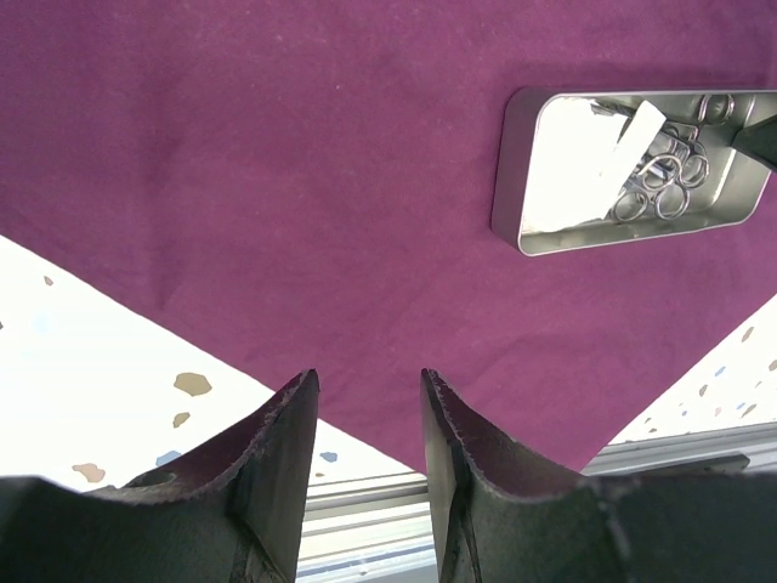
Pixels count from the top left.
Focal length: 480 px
### fingers to the purple cloth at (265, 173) how far
Measure in meters. Round it.
0.12

### Camera view: the small steel tray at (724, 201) left or right of the gripper?
right

### How far forward along the approach axis does the small steel tray sit relative to the gripper's fingertips, in meters? Round it.
0.20

